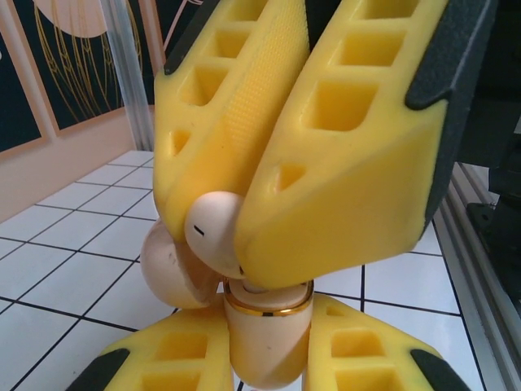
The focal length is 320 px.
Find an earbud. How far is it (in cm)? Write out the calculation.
Location: (213, 232)
Endpoints: (212, 192), (214, 270)
Size in pixels = sqrt((214 - 212)^2 + (270 - 192)^2) = 78 px
True size ≈ 1.5 cm
Distance from the camera = focal length * true size / size in pixels = 320 * 1.5 / 78 = 6.2 cm
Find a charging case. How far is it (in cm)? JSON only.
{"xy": [264, 359], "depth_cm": 7.2}
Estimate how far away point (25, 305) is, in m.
0.380
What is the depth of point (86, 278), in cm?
41.7
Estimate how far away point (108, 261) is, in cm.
44.5
